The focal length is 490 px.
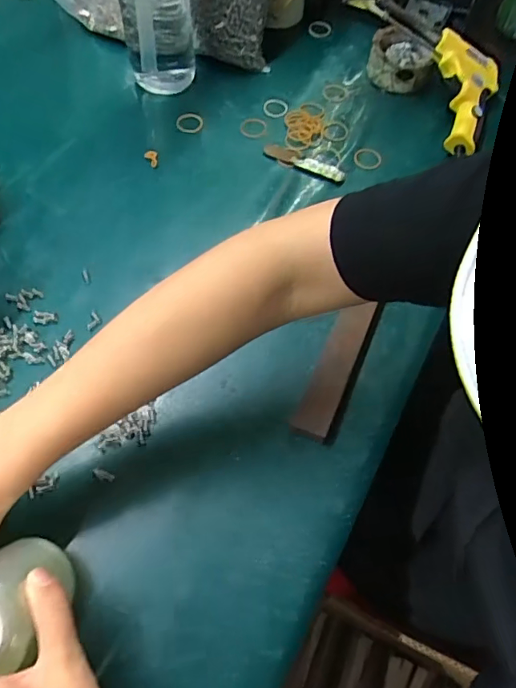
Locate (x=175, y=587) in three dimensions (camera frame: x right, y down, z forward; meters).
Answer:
(-0.059, 0.173, 0.349)

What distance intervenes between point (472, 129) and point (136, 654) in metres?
0.603

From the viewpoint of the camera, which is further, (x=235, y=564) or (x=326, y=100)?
(x=326, y=100)

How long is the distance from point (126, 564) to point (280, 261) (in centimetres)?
24.2

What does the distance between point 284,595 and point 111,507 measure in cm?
14.3

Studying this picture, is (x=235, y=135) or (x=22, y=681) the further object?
(x=235, y=135)

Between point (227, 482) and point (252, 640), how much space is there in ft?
0.358

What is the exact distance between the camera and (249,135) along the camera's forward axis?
0.592 meters

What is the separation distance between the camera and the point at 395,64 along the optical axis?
0.596 m

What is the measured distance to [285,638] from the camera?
0.339 metres

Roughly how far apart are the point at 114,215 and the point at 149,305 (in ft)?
0.889

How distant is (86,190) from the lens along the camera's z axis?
0.540 metres

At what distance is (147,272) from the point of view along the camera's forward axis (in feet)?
1.638

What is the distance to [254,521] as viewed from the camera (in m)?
0.375

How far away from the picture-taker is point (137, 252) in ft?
1.665

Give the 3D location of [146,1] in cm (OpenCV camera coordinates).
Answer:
(-12.7, -38.8, 55.7)

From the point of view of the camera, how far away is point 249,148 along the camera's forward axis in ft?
1.915

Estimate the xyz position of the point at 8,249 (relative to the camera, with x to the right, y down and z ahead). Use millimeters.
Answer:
(-253, -95, 498)

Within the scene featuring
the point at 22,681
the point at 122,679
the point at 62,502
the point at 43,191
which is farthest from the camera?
the point at 43,191

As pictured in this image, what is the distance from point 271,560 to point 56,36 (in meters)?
0.702

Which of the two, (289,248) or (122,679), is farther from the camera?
(122,679)

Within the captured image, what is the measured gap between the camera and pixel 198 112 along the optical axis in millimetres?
599

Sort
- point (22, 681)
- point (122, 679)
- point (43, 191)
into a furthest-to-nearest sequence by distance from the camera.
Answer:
point (43, 191) → point (122, 679) → point (22, 681)
